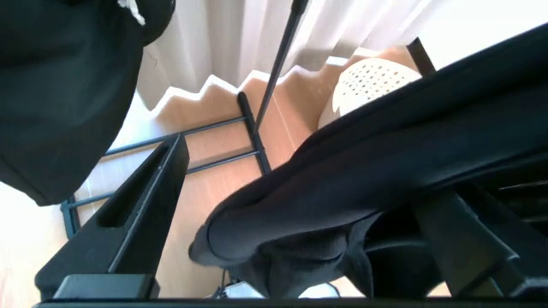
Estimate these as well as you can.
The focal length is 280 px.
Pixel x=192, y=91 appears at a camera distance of 49 inches.
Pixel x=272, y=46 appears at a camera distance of 45 inches.
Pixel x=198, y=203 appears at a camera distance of 45 inches.
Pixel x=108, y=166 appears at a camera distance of 45 inches.
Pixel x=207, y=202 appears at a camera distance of 46 inches.
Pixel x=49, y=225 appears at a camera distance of 41 inches.
